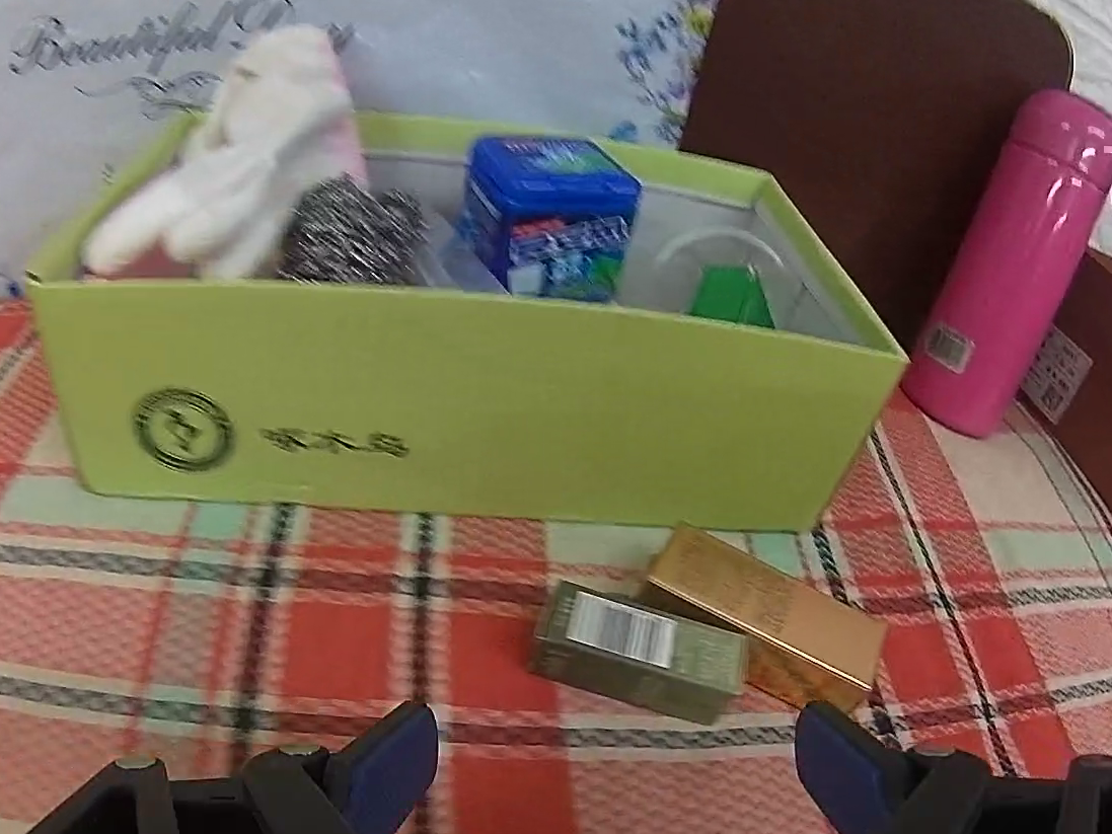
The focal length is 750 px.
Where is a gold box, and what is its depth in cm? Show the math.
Position in the image: (814, 647)
Edges: (649, 569), (873, 681)
Size in the image = √((873 - 649)² + (681 - 569)²) = 250 px
Real size ≈ 8.1 cm
Depth = focal length · real size / size in the image = 750 · 8.1 / 250 = 24.3 cm
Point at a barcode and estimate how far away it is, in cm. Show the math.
Position in the image: (600, 623)
Edges: (571, 614), (672, 645)
Size in the image = √((672 - 571)² + (645 - 614)²) = 106 px
Real size ≈ 3.1 cm
Depth = focal length · real size / size in the image = 750 · 3.1 / 106 = 21.9 cm
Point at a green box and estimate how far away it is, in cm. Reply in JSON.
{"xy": [391, 399], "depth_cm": 21.5}
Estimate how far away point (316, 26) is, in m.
0.231
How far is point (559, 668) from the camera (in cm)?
21.9
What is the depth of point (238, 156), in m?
0.201
